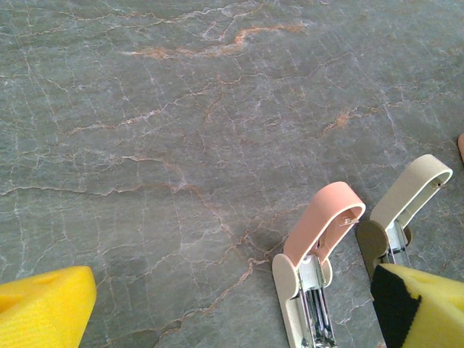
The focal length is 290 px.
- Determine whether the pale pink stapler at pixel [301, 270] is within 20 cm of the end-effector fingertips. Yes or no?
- Yes.
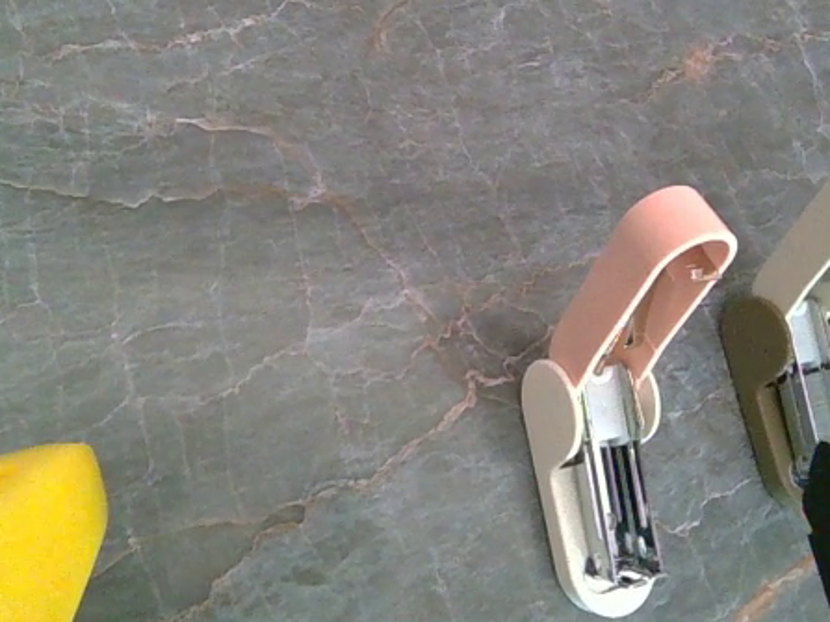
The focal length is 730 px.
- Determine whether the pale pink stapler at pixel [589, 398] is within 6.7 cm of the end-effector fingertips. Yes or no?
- No.
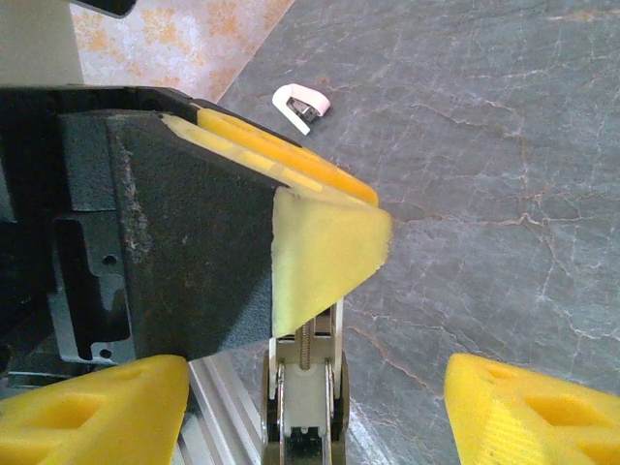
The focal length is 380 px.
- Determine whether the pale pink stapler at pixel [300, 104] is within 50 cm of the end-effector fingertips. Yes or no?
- Yes.
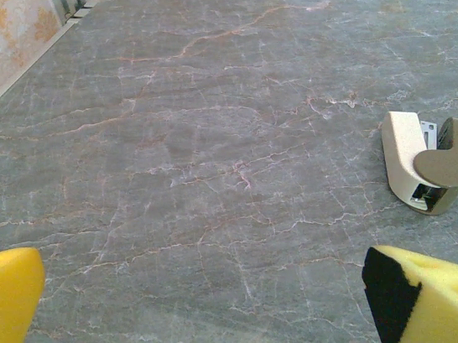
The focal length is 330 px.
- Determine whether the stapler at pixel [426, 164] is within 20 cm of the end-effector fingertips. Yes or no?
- Yes.
